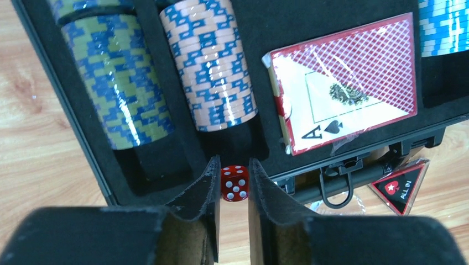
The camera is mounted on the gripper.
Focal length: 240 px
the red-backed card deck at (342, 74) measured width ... 64 mm.
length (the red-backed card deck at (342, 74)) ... 91 mm.
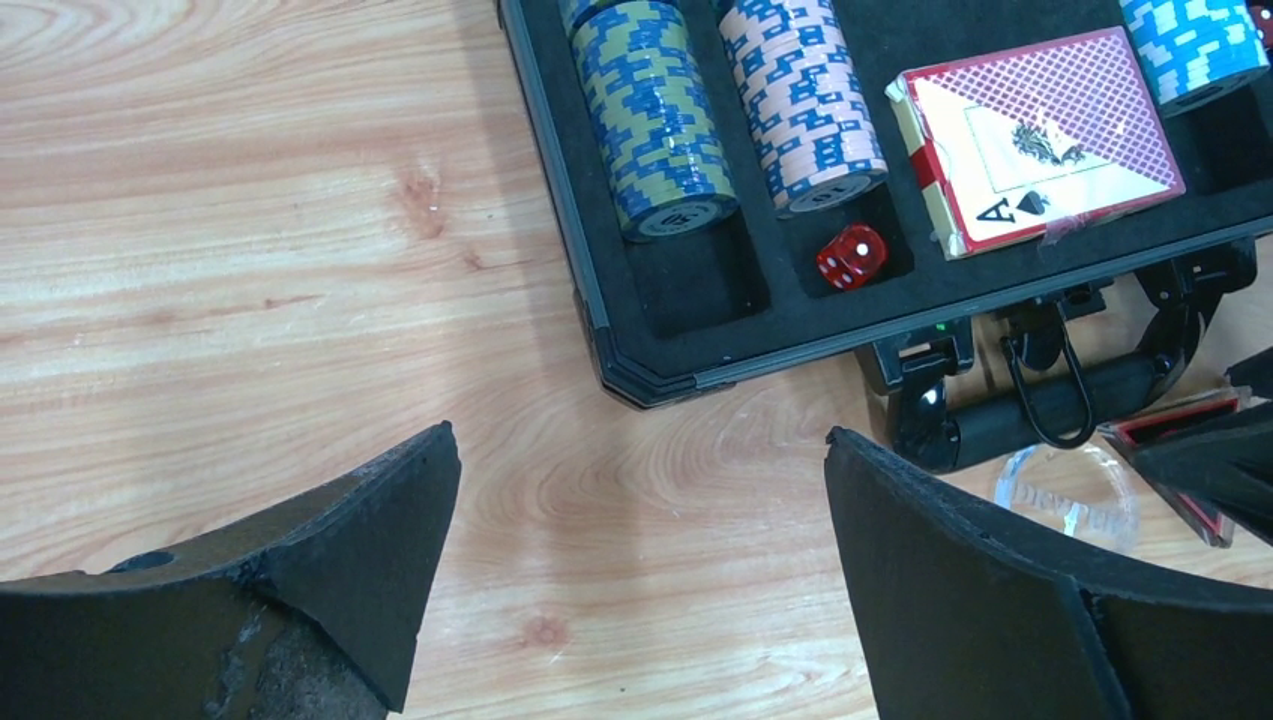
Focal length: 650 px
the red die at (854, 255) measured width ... 22 mm.
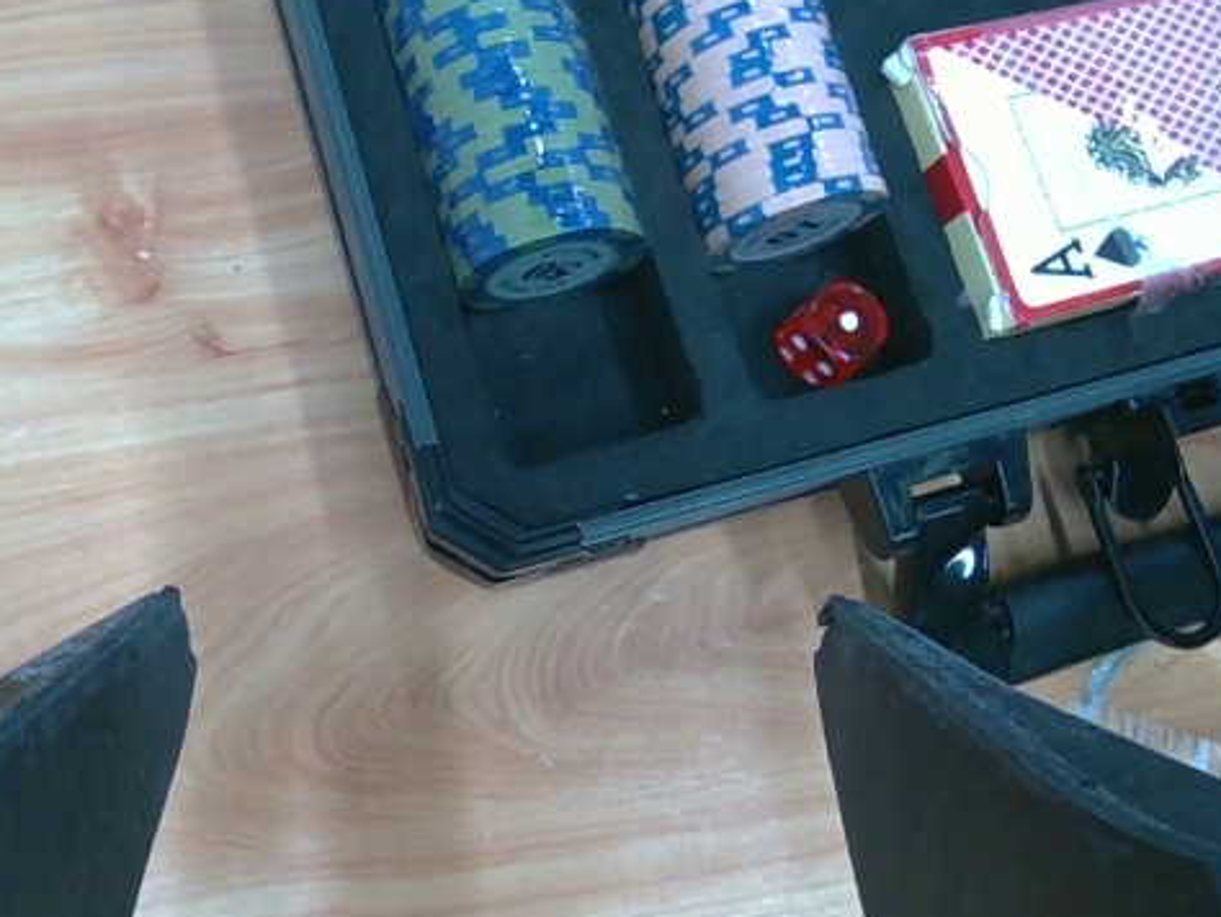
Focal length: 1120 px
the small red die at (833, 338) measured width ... 22 mm.
